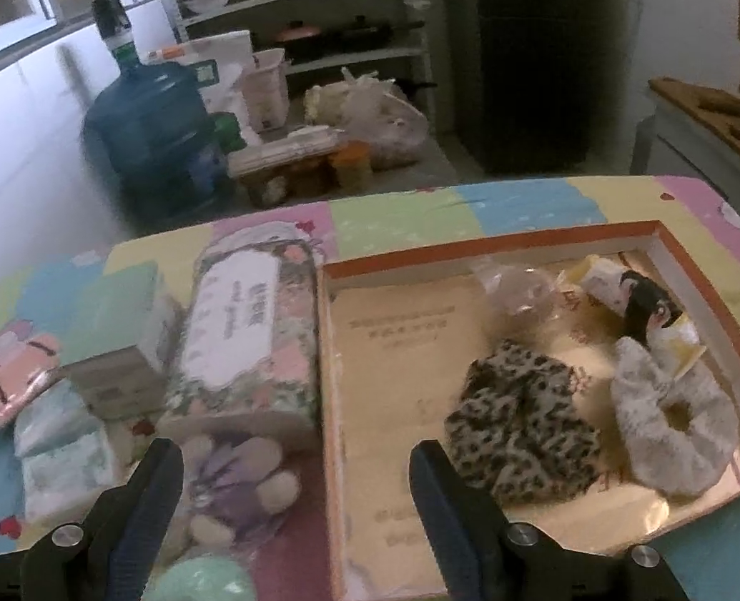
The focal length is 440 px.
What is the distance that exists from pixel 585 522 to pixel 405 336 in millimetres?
168

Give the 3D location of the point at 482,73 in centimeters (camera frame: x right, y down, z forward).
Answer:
(48.5, -92.1, 159.3)

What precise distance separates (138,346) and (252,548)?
0.135 metres

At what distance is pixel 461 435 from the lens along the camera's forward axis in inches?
8.29

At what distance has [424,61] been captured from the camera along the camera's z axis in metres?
1.712

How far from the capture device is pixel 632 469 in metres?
0.211

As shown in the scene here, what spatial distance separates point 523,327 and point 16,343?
46.6cm

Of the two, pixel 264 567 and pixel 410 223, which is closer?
pixel 264 567

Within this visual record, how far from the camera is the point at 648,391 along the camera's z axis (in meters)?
0.211

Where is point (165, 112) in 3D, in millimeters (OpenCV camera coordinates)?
(-416, -410, 804)

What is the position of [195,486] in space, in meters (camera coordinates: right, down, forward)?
(-0.089, 0.097, 0.202)

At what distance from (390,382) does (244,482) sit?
0.114 m

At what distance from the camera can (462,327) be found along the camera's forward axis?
299 millimetres

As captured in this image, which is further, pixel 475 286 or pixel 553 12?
pixel 553 12

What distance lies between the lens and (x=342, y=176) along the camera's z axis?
3.141ft

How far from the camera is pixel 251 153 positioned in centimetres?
94.9

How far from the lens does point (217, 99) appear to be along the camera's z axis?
3.633 ft

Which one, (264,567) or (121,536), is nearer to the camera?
(121,536)

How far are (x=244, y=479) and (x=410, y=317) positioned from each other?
16.3cm

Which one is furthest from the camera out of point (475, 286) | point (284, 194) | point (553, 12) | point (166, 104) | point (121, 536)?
point (553, 12)

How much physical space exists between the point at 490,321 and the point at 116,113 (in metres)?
0.870

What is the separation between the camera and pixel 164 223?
37.74 inches

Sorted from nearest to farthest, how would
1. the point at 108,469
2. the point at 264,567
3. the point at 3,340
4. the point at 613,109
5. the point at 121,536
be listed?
the point at 121,536 < the point at 264,567 < the point at 108,469 < the point at 3,340 < the point at 613,109
